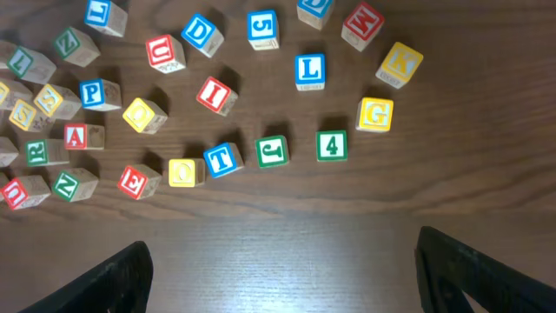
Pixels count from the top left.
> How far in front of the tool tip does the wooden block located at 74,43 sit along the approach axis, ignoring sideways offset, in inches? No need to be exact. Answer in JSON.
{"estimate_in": 11}
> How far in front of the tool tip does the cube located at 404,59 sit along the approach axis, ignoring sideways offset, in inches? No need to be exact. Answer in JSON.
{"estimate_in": 9}
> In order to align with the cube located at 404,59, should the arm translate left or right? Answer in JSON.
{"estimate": "right"}
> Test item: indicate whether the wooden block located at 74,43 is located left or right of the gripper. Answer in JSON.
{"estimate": "left"}
